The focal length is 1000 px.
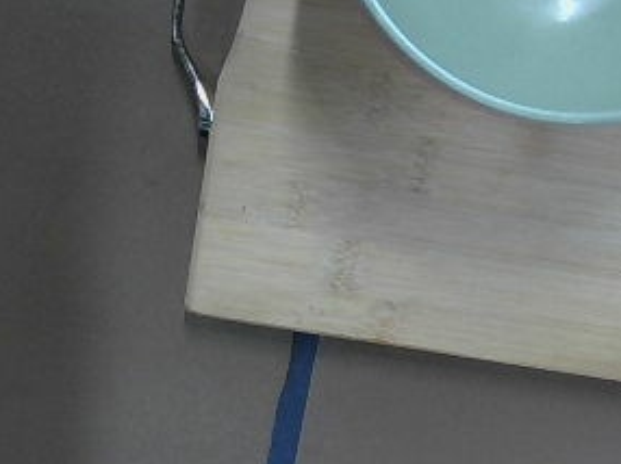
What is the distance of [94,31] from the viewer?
33.5cm

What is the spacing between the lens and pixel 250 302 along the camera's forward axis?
1.113 feet

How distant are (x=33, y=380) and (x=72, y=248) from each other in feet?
0.158

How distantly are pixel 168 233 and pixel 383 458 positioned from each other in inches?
4.32

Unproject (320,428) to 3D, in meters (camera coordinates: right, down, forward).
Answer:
(0.003, 0.069, 0.352)

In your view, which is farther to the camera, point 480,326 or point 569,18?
point 480,326

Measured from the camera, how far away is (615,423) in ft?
1.168

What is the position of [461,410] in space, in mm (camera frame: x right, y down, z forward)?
(53, 63, 353)

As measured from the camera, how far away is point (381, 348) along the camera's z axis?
350mm

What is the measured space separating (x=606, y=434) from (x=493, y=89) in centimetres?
15.2

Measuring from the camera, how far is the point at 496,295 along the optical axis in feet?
1.126

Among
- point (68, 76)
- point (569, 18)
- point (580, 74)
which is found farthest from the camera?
point (68, 76)

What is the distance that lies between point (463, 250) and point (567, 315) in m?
0.043

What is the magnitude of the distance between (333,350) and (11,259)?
0.114 meters

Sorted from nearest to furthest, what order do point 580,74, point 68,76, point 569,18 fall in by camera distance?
1. point 580,74
2. point 569,18
3. point 68,76

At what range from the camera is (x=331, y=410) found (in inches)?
13.85

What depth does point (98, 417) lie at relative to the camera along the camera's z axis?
34.9 cm

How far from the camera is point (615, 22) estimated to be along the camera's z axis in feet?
0.994

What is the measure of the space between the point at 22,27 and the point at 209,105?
0.218 ft

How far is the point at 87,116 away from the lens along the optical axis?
338 millimetres

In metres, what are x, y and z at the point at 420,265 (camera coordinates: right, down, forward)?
(0.037, 0.011, 0.341)

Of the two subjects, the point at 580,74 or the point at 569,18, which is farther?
the point at 569,18
